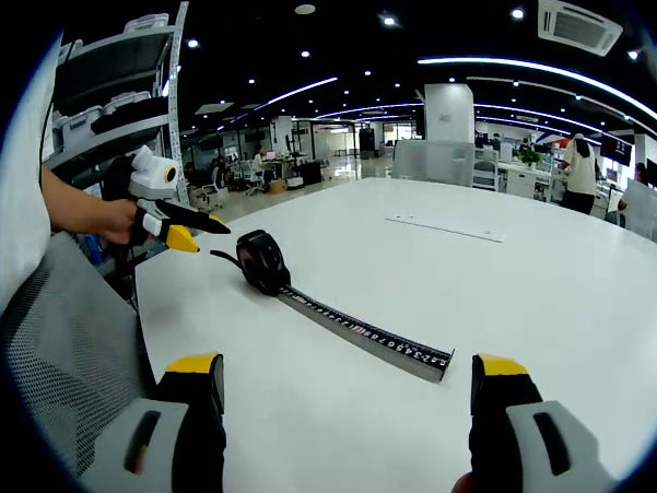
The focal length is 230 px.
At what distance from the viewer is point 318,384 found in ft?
0.62

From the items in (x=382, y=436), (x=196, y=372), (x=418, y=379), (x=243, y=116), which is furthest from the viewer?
(x=243, y=116)

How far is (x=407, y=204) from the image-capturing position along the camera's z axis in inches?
26.73

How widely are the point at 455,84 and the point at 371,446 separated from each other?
631.9 cm

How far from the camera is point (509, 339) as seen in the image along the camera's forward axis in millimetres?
188

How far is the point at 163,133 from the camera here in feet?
3.68

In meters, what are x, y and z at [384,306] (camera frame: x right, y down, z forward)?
(0.071, 0.077, 0.283)

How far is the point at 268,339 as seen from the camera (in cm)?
24.9

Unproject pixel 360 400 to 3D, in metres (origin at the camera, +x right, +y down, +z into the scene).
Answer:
(0.026, 0.134, 0.169)

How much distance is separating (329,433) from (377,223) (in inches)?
18.79

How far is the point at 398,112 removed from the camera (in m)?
5.08

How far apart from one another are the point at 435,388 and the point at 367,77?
233.66 inches

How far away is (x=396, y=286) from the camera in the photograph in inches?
12.44

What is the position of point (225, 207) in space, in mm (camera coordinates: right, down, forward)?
(-2006, -764, 4170)

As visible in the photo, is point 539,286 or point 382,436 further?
point 539,286

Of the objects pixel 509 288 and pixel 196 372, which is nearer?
pixel 196 372

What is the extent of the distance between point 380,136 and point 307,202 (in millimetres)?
5405

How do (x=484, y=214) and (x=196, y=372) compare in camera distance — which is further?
(x=484, y=214)

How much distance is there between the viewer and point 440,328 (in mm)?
232

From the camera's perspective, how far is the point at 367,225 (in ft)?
1.80

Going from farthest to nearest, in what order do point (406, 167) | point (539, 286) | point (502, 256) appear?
point (406, 167) > point (502, 256) > point (539, 286)

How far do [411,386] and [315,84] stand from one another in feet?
19.20

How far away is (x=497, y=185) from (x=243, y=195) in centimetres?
476.3
